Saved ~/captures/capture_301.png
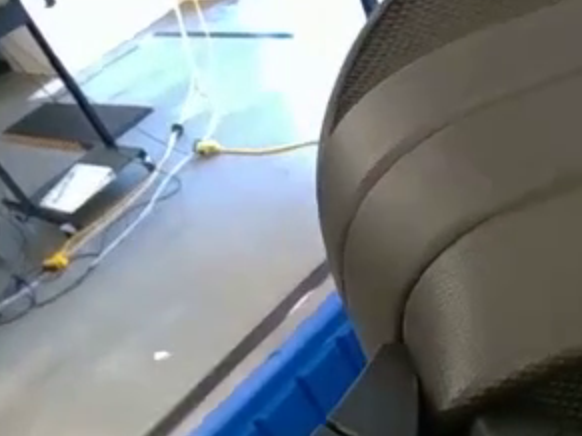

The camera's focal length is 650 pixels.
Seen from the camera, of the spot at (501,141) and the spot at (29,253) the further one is the spot at (29,253).
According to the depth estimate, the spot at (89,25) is 4.8 meters from the camera.
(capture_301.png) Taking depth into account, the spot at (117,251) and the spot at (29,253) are 0.5 meters apart.
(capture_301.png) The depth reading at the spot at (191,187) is 3.0 meters.
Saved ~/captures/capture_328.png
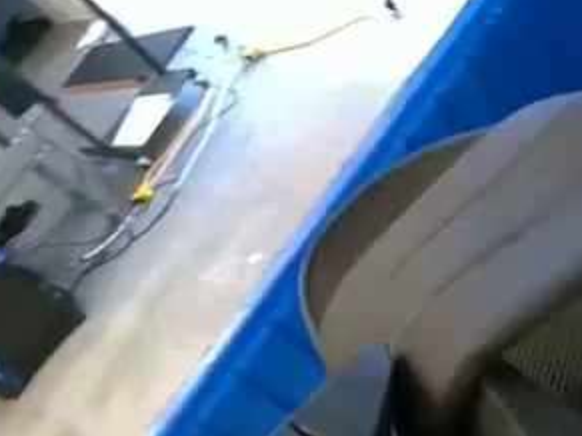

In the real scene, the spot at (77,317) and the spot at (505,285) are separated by 2.8 meters, point to point.
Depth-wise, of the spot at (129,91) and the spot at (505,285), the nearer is the spot at (505,285).
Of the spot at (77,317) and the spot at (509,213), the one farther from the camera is the spot at (77,317).
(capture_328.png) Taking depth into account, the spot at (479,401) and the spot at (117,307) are 2.6 meters apart.
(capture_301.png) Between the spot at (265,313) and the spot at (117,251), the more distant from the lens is the spot at (117,251).
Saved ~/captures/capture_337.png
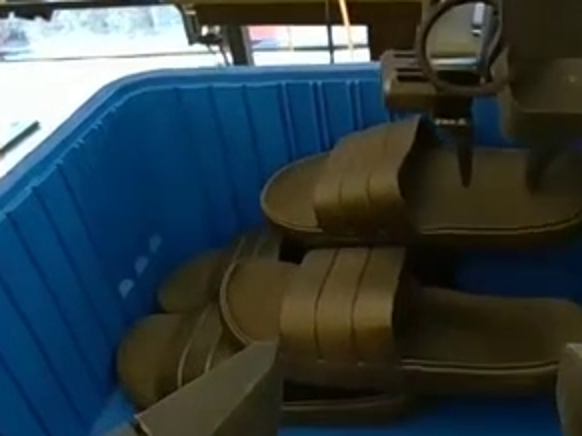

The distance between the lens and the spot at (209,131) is 0.6 meters.
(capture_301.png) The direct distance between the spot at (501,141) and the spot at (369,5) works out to 2.9 meters.
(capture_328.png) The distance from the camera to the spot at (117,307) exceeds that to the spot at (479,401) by 2.5 meters.
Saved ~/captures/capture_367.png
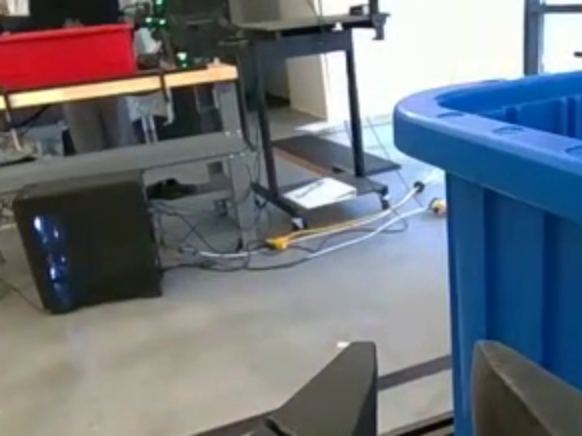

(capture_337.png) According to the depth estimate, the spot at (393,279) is 0.4 meters from the camera.
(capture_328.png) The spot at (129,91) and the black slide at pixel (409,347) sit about 3.6 meters from each other.
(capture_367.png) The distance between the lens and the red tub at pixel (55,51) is 2.6 meters.
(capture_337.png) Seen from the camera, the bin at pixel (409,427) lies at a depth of 0.5 meters.
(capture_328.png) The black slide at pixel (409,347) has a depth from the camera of 0.1 meters.
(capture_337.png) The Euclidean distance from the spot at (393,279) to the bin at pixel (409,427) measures 0.1 meters.
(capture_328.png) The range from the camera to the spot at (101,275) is 2.8 meters.
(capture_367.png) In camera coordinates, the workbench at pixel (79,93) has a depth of 2.5 meters.
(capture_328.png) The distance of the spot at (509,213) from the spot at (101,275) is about 2.8 meters.
